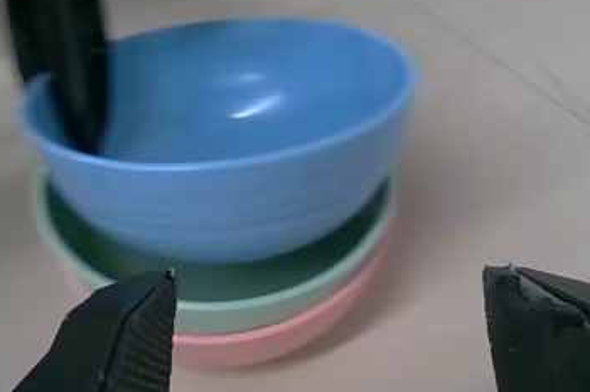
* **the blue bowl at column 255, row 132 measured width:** 11.7 centimeters
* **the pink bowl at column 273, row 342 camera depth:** 22.6 centimeters
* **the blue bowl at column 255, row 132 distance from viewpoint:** 28.0 centimeters
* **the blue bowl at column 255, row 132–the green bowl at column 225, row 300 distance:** 8.4 centimeters
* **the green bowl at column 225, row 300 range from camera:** 22.6 centimeters
